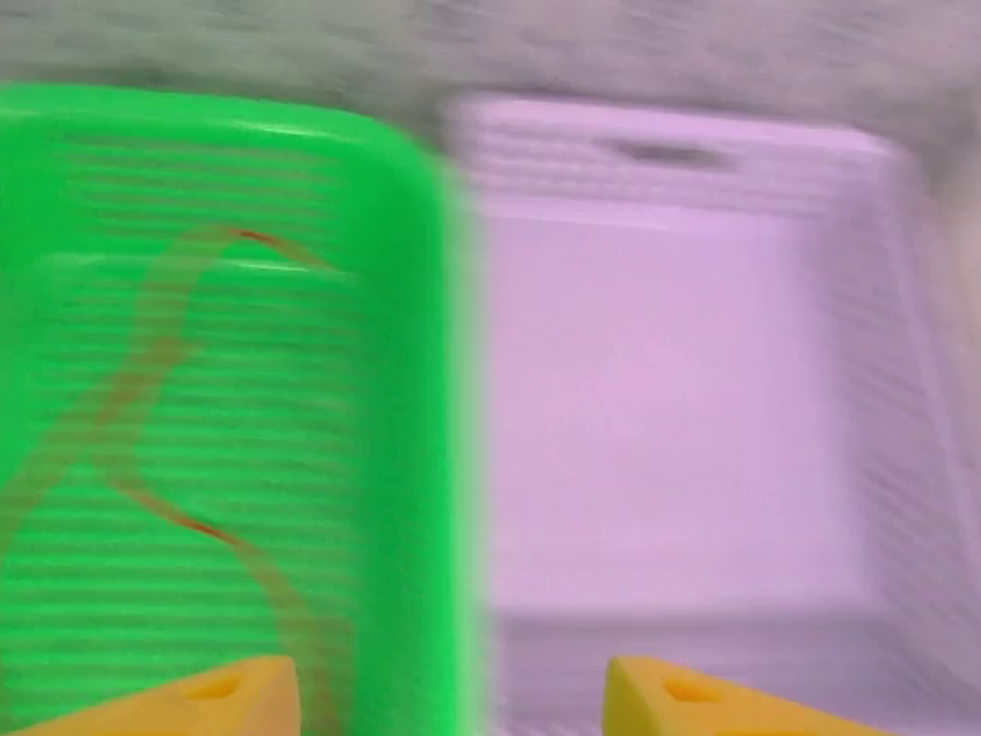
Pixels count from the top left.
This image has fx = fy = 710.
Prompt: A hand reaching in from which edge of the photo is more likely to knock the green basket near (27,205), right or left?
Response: Left

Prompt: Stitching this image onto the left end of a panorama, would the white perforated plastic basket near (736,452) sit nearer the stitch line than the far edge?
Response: Yes

